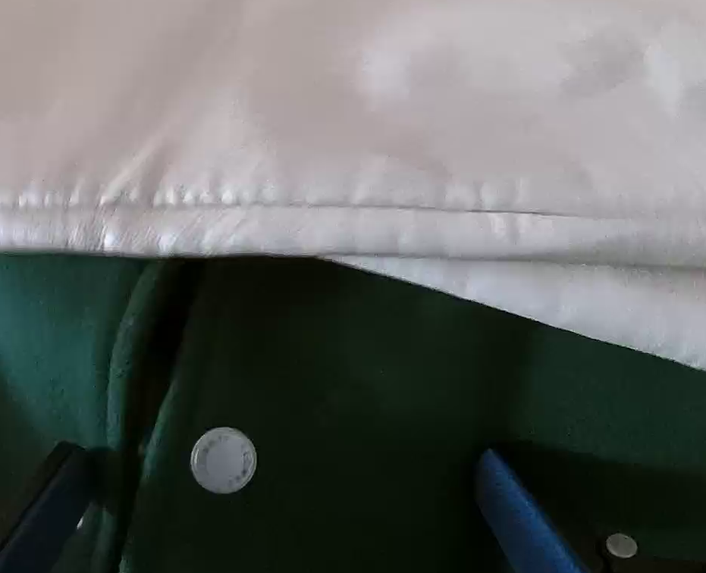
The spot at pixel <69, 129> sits 10.0 centimeters from the camera.
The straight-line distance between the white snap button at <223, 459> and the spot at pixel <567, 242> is 9.3 centimeters.
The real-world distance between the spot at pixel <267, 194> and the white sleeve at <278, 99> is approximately 2.7 centimeters.
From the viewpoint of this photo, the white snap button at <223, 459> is 9.9 centimeters away.
